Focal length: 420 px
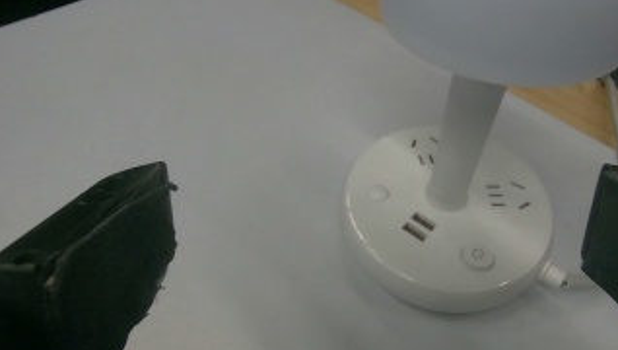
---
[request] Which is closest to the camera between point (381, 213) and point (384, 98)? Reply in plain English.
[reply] Point (381, 213).
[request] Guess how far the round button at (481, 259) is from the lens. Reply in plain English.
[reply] Maybe 0.209 m.
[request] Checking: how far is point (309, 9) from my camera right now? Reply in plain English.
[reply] Approximately 0.431 m.
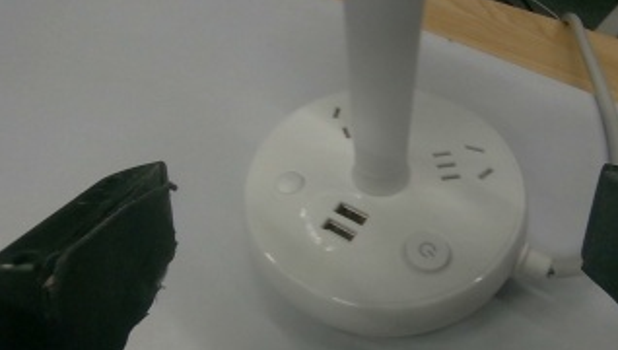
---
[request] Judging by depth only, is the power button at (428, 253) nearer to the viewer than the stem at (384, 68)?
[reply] No
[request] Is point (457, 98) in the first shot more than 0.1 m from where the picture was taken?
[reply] Yes
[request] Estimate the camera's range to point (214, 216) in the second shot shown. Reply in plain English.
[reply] Depth: 0.209 m.
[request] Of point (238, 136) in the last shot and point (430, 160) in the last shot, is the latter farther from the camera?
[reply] No
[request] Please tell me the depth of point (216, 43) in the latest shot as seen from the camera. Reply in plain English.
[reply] I'd estimate 0.303 m.
